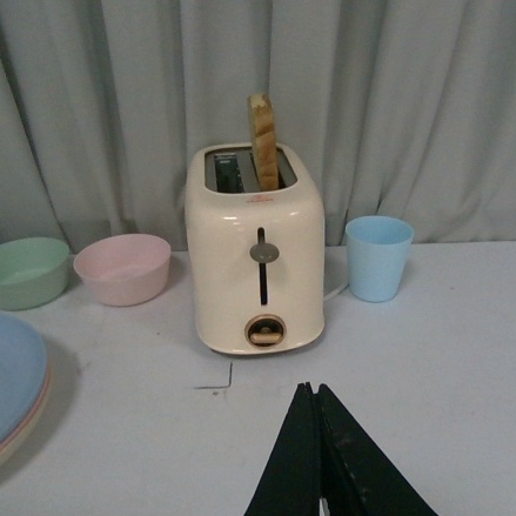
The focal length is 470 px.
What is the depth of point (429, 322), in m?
0.522
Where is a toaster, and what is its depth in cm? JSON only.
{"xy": [256, 243], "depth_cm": 40.1}
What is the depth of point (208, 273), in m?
0.424
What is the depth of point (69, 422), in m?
0.411
